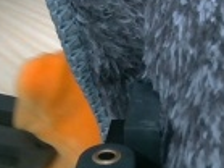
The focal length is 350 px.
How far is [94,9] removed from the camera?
0.310 feet

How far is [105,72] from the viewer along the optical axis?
9.6 cm

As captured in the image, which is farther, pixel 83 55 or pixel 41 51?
pixel 41 51

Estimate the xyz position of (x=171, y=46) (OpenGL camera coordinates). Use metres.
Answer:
(0.014, 0.009, -0.080)

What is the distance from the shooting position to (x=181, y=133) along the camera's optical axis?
0.07 m

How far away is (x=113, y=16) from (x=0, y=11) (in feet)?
0.90

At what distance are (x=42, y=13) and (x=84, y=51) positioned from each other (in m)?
0.25

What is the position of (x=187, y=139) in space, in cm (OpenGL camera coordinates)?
(1.5, -1.1, -6.9)

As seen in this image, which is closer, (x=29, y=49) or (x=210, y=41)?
(x=210, y=41)

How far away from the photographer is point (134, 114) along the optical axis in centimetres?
8.0

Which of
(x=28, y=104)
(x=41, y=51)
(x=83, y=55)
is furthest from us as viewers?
(x=41, y=51)

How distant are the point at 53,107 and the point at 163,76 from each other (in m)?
0.08

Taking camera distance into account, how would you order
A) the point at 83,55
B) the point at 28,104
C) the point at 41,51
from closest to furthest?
the point at 83,55 → the point at 28,104 → the point at 41,51

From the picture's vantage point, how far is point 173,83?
0.08 metres

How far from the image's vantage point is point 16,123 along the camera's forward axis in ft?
0.52

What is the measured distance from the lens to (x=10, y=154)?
0.509ft

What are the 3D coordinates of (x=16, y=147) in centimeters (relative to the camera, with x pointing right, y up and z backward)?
(-3.9, -2.7, -15.3)

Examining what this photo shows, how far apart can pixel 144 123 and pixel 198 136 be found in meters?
0.01

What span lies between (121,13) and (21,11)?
26.3 centimetres

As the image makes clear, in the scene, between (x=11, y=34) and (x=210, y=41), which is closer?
(x=210, y=41)

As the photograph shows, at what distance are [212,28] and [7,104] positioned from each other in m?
0.11

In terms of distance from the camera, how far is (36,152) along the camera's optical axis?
0.15 m

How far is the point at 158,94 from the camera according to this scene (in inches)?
3.24
